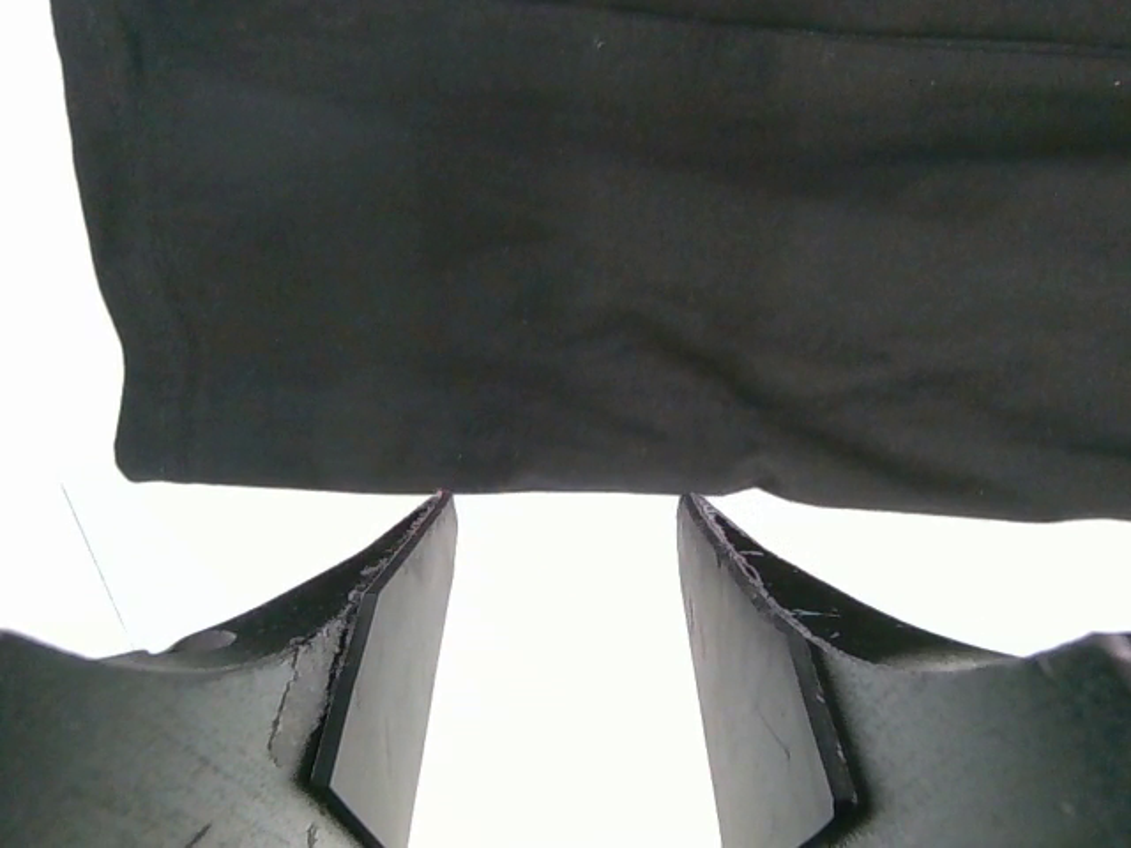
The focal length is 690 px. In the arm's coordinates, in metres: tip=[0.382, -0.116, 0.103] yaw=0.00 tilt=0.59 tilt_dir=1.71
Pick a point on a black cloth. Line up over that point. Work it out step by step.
Black cloth: pixel (799, 251)
Where the gripper would land: (590, 407)
Error right in the image ≈ 0.064 m
Error up in the image ≈ 0.050 m
Image right, in the arm's axes = (cos(yaw), sin(yaw)) = (cos(0.00), sin(0.00)) = (1.000, 0.000)
Image up, in the arm's axes = (-sin(yaw), cos(yaw)) = (0.000, 1.000)
Move = error right × image right + error up × image up = 0.064 × (1.000, 0.000) + 0.050 × (0.000, 1.000) = (0.064, 0.050) m
New position = tip + move = (0.382, -0.116) + (0.064, 0.050) = (0.446, -0.066) m
Length of the move = √(0.064² + 0.050²) = 0.081 m
Lined up before the move (within 0.02 m)? 0.081 ≥ 0.02, so no
